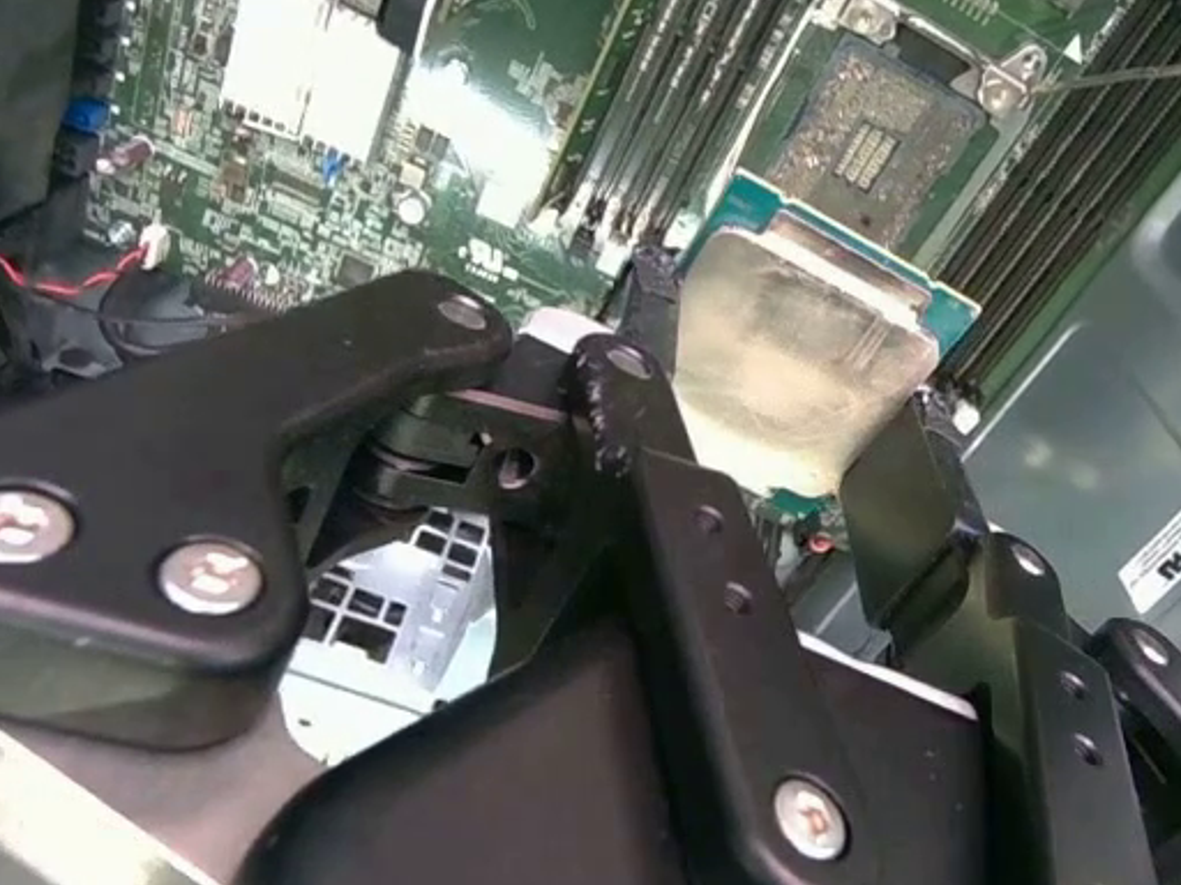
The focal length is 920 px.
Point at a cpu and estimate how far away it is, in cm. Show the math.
Pixel: (796, 356)
Endpoints: (682, 290), (893, 413)
Size in pixels = sqrt((893 - 682)^2 + (413 - 290)^2) = 244 px
True size ≈ 4.0 cm
Depth = focal length * true size / size in pixels = 920 * 4.0 / 244 = 15.1 cm
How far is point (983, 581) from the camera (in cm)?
11.4
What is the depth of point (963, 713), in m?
0.092
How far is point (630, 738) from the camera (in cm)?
7.0
